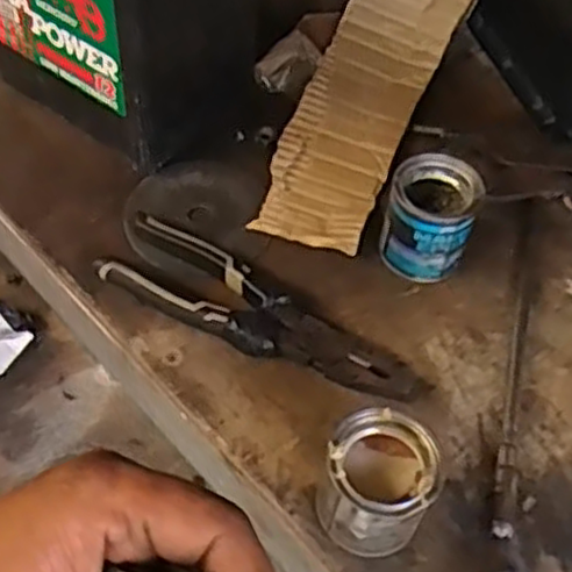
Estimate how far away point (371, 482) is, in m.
0.39
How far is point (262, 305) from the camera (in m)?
0.49
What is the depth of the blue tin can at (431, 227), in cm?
51.7
